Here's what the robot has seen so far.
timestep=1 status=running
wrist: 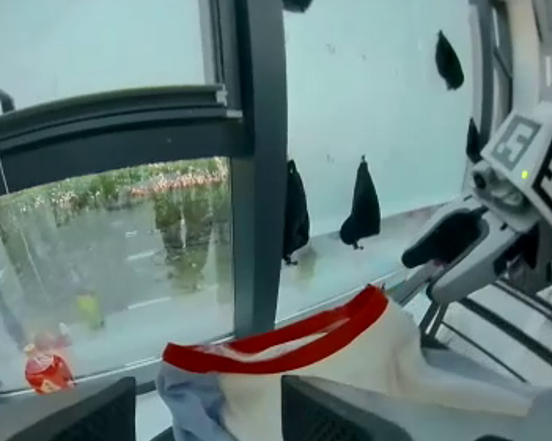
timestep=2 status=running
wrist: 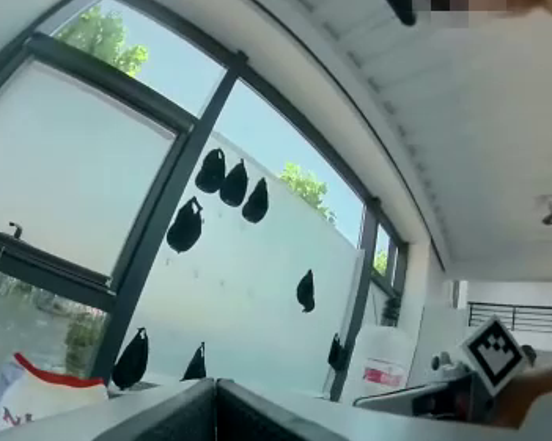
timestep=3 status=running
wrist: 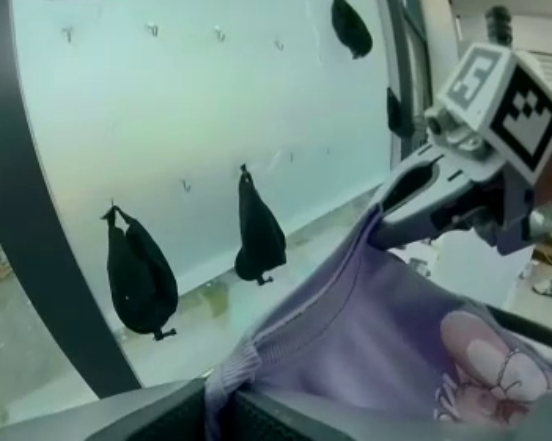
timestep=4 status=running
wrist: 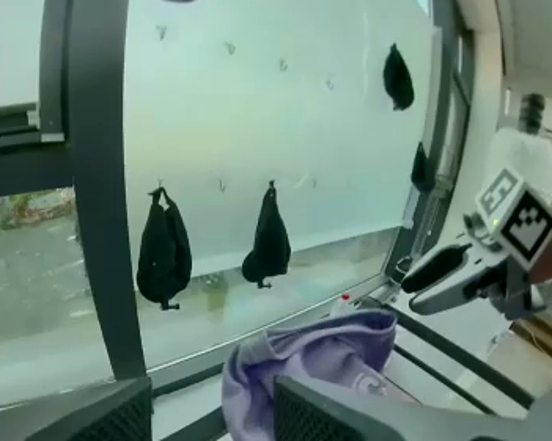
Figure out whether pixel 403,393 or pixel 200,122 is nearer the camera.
Pixel 200,122.

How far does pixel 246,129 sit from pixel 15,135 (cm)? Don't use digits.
Forty-five centimetres.

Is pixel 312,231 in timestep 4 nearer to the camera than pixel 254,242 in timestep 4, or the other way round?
Pixel 254,242 in timestep 4.

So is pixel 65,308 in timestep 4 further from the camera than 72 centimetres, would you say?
No.

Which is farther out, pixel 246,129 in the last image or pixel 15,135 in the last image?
Pixel 246,129 in the last image.

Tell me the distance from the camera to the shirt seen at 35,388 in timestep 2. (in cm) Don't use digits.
Twenty-three centimetres.

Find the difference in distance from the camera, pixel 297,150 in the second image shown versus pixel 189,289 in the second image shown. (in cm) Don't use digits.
Seventy-four centimetres.

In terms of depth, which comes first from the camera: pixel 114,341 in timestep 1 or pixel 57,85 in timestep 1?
Pixel 57,85 in timestep 1.

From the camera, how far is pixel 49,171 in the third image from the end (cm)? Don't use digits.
Sixty-three centimetres.

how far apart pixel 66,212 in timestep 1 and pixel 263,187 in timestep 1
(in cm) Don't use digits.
Forty centimetres.

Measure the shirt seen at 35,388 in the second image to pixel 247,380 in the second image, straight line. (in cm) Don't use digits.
One hundred ten centimetres.

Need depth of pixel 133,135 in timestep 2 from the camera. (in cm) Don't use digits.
Eighty-eight centimetres.

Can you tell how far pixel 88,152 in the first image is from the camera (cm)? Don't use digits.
Thirty-two centimetres.

